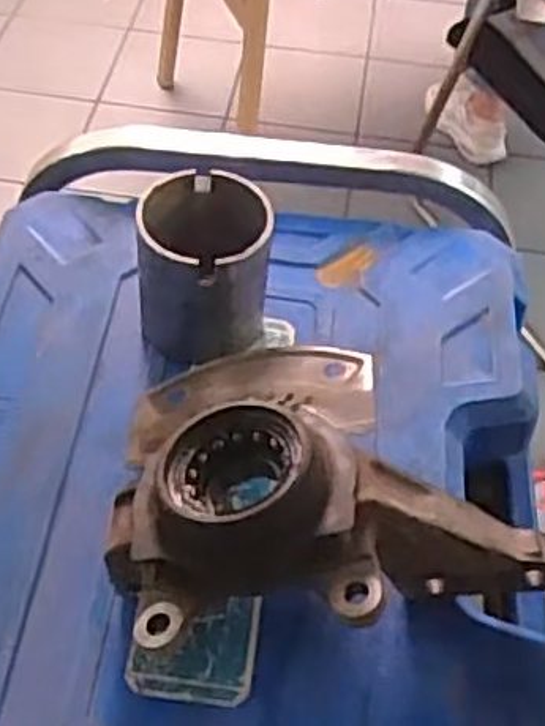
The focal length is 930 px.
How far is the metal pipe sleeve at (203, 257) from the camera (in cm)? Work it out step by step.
Edge pixels: (203, 171), (203, 363)
Physical span: about 13.0 cm
Span in pixels = 363 - 171 = 192 px
Distance = focal length * physical span / span in pixels = 930 * 13.0 / 192 = 63.0 cm
